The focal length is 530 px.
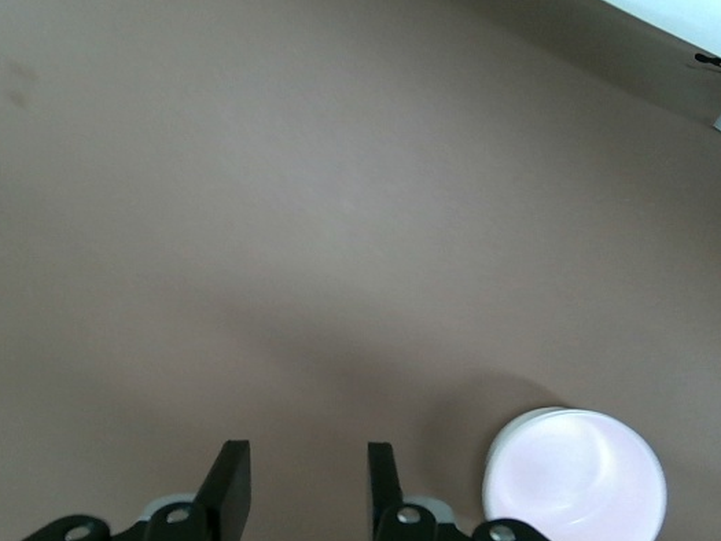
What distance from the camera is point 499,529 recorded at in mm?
109

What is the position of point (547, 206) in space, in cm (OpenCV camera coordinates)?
(14.2, -4.9, 41.2)

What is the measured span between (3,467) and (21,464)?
1.5 centimetres

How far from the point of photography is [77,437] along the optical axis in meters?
0.418

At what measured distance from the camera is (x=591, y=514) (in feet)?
1.317

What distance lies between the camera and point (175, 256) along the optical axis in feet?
1.358

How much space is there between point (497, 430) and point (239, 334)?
0.706 ft

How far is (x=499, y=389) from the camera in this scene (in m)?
0.417

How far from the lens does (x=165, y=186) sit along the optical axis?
412 mm

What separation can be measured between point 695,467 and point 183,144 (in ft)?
1.546

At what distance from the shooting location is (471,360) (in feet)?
1.365

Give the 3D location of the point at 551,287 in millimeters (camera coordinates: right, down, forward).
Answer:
(146, 13, 414)

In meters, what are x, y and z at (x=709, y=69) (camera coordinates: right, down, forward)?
(0.260, -0.150, 0.403)

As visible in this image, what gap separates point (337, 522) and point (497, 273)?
0.233m

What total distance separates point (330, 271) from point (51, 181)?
23.3 centimetres

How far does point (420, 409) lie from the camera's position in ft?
1.370

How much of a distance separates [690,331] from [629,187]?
0.120 m

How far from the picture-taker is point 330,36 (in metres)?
0.408
